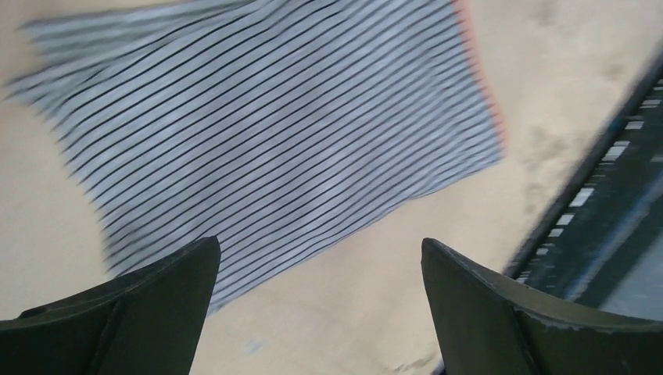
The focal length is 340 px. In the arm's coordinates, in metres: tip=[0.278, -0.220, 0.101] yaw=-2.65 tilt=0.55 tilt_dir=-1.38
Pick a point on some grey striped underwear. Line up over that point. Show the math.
Grey striped underwear: at (261, 117)
Spot straight below the gripper: (300, 184)
Error right in the image: about -0.024 m
Error up in the image: about 0.046 m
Image right, in the arm's axes = (cos(yaw), sin(yaw)) = (cos(-2.65), sin(-2.65)) = (-0.882, -0.472)
Image up, in the arm's axes = (-sin(yaw), cos(yaw)) = (0.472, -0.882)
Move = error right * image right + error up * image up = -0.024 * (-0.882, -0.472) + 0.046 * (0.472, -0.882) = (0.043, -0.029) m
New position = tip + move = (0.278, -0.220) + (0.043, -0.029) = (0.321, -0.249) m
Distance to move = sqrt(0.043^2 + (-0.029)^2) = 0.052 m
Lined up before moving (within 0.02 m)? 0.052 >= 0.02, so no
